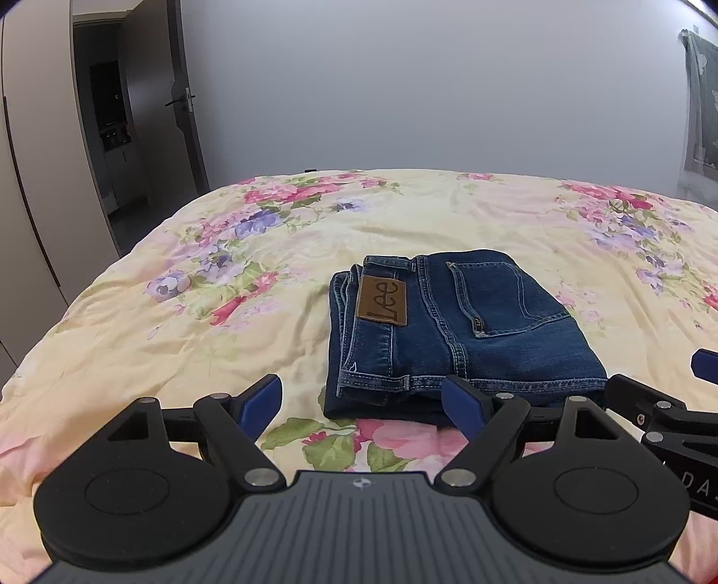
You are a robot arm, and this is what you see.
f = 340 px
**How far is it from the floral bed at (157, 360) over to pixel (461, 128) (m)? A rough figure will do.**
about 1.83 metres

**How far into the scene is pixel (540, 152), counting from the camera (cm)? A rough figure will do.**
about 157 centimetres

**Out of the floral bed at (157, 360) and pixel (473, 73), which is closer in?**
the floral bed at (157, 360)

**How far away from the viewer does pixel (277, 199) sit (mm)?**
about 750 millimetres

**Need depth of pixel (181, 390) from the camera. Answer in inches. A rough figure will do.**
about 12 inches

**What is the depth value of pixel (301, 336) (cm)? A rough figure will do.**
about 37 centimetres

